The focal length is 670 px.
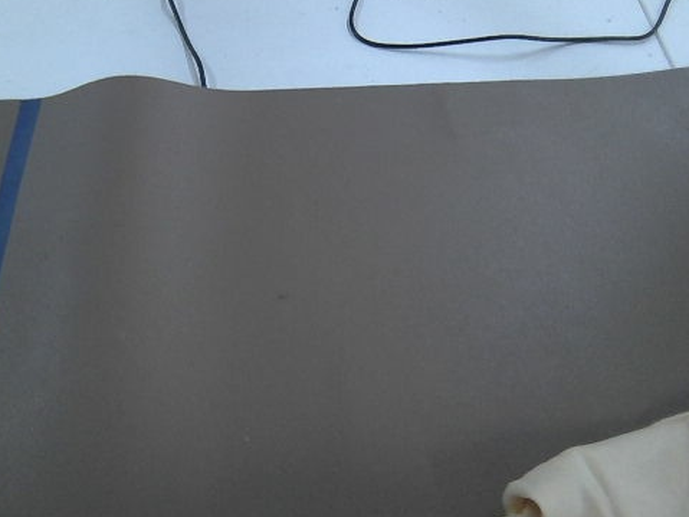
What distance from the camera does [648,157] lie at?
31.2 cm

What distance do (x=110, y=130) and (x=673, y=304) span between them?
25.5cm

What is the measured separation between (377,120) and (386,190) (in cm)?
4.3

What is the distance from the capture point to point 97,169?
0.979ft

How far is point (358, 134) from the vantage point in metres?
0.315

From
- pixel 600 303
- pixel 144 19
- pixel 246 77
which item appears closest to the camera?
pixel 600 303

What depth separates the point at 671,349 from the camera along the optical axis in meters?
0.259

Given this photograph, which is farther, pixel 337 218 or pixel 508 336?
pixel 337 218

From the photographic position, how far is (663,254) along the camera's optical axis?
283mm

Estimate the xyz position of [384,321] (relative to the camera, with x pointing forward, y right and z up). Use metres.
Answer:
(0.260, 0.016, -0.025)

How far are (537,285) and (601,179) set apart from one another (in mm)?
68

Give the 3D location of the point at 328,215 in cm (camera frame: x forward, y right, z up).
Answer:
(28.8, -0.7, 1.9)

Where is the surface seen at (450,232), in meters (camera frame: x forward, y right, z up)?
(0.285, 0.045, 0.011)

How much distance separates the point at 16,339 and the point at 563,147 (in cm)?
24.9

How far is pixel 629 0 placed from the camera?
1.824ft

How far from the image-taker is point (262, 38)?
0.516m

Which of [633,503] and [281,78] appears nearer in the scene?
[633,503]

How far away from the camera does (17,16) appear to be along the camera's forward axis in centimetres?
52.0

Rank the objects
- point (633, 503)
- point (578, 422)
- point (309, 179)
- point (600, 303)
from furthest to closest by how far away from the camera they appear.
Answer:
point (309, 179) → point (600, 303) → point (578, 422) → point (633, 503)

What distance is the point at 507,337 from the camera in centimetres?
25.9

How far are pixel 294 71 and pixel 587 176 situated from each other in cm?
26.2

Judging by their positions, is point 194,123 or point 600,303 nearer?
point 600,303

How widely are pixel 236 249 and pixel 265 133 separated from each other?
6.7 centimetres
